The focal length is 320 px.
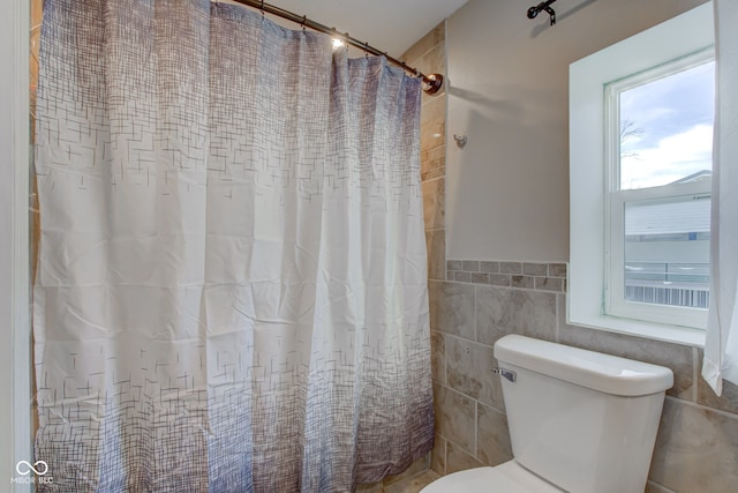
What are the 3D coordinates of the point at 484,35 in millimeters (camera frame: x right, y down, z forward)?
(480, -874, 1313)

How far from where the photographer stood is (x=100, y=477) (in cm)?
87

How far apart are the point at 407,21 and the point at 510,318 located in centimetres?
139

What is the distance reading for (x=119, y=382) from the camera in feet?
3.00

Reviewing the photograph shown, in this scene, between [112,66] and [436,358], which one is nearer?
[112,66]

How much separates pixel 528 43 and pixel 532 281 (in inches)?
34.0

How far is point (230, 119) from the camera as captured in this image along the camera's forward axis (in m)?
1.04

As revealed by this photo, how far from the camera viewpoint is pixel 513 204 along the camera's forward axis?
1191 mm

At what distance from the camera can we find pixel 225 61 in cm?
103

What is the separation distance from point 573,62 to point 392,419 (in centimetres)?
148

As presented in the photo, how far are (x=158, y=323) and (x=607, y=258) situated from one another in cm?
146

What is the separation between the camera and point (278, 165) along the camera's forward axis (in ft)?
3.72

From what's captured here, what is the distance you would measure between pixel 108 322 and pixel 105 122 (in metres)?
0.56

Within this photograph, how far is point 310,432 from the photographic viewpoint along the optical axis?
1.13 meters

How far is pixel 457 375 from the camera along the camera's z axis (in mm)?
1383

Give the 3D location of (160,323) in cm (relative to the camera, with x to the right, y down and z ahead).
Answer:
(-61, 23, 93)

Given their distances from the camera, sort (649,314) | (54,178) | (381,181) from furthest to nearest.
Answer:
(381,181), (649,314), (54,178)

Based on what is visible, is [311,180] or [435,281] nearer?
[311,180]

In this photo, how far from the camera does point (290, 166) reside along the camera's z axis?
1146 mm

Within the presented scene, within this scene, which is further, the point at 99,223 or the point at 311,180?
the point at 311,180

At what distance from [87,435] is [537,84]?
176cm

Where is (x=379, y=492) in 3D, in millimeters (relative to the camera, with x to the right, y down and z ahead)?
(48, 1081, 1396)

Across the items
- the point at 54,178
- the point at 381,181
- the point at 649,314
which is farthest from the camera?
the point at 381,181
